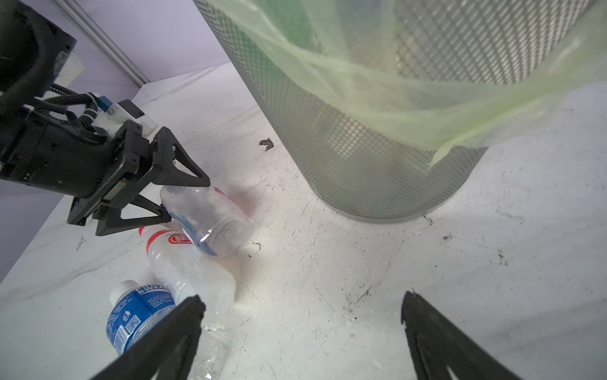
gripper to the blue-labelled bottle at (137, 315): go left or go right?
To bring the tool in line with the blue-labelled bottle at (137, 315), nudge it left.
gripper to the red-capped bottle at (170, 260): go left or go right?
To bring the tool in line with the red-capped bottle at (170, 260), nudge it left.
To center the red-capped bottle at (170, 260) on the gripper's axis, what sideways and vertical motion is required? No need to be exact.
Aligning the claw with the red-capped bottle at (170, 260) in the gripper's own frame takes 15 cm to the left and 9 cm down.
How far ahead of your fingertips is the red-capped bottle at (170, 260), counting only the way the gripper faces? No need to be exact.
Depth-wise, along the approach, the red-capped bottle at (170, 260) lies in front of the fingers by 12 cm.
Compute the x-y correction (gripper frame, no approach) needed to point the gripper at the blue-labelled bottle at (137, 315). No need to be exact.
The in-plane displacement from the gripper axis to the blue-labelled bottle at (137, 315) amounts to 17 cm to the left and 12 cm down.
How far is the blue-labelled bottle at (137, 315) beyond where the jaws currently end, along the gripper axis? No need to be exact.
The axial distance from the jaws to the blue-labelled bottle at (137, 315) is 7 cm.
